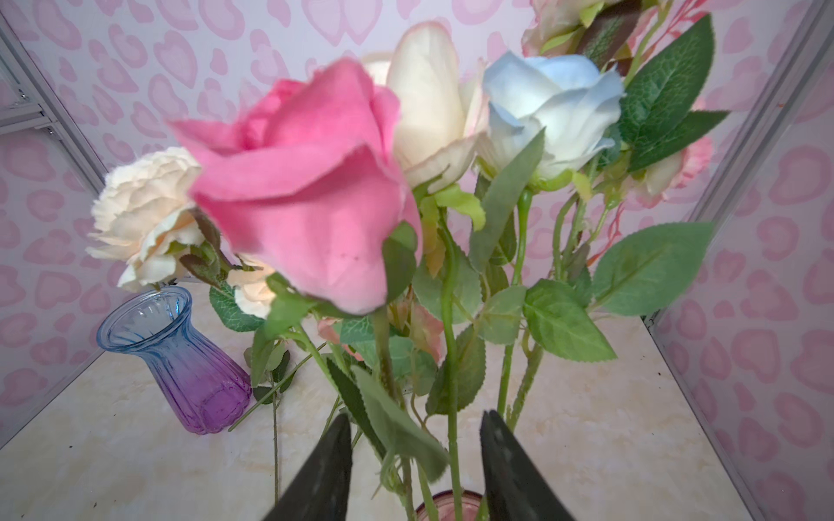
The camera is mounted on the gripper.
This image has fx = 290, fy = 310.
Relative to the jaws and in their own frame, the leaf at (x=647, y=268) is one hundred thirteen millimetres to the right, twenty-two millimetres up and sixty-one millimetres forward.
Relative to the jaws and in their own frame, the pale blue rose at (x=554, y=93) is fifty-seven millimetres to the right, ninety-two millimetres up and sixty-eight millimetres forward.
